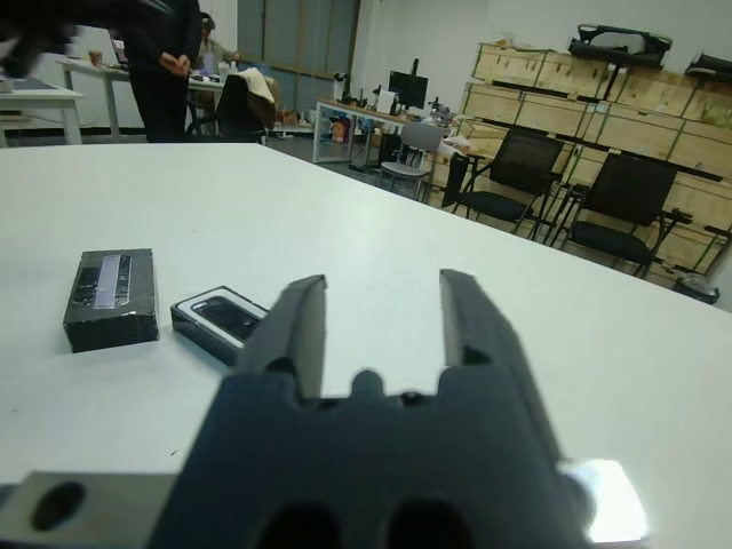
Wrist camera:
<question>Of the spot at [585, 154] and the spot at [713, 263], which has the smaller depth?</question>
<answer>spot at [713, 263]</answer>
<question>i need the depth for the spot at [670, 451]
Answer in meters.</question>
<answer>0.26</answer>
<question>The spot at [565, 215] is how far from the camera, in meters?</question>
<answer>2.50</answer>
